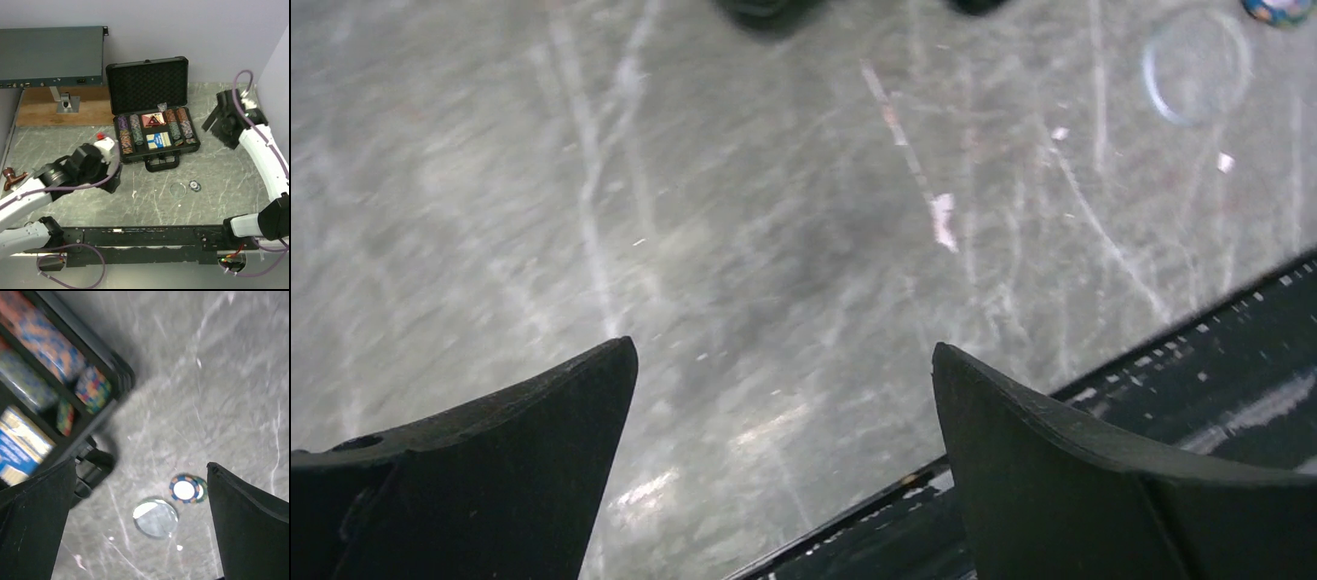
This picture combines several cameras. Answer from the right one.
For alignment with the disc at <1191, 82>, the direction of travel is right.
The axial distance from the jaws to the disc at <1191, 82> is 20 centimetres.
